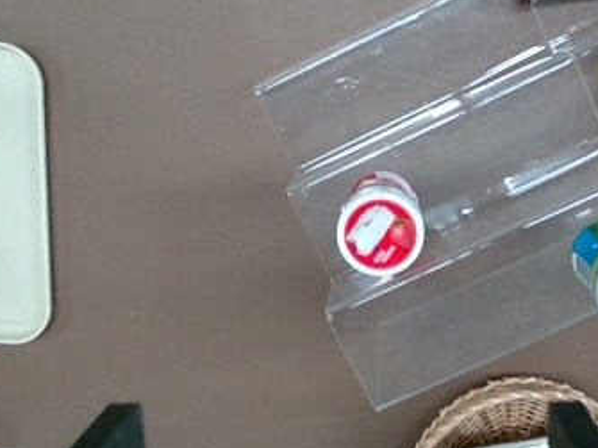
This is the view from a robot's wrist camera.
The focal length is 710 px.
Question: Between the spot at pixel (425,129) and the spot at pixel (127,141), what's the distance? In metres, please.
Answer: Just about 0.246 metres.

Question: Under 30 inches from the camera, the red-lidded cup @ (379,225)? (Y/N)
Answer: Y

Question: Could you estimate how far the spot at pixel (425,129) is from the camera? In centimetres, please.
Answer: Looks like 55.8 centimetres.

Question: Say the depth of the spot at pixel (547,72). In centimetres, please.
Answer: Roughly 53.4 centimetres from the viewpoint.

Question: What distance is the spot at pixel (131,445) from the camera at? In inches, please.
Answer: It's 5.6 inches away.

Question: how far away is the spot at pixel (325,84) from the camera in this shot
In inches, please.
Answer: The camera is 22.2 inches from the spot at pixel (325,84).

